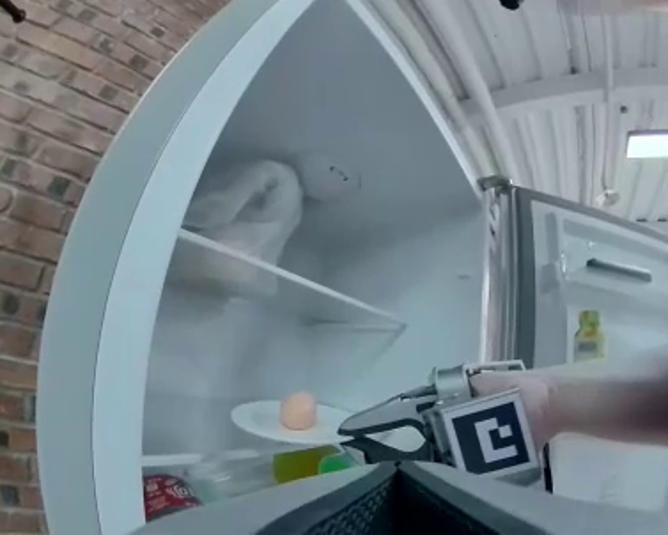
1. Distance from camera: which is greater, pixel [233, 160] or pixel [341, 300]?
Pixel [233, 160].
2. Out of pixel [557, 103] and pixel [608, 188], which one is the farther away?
Pixel [608, 188].
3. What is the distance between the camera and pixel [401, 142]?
About 15 inches.
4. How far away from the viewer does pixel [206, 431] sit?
About 17 inches.
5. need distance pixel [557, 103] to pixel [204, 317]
About 80 inches.
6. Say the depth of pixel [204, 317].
About 20 inches.
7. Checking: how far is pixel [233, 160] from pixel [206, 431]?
About 19 inches.
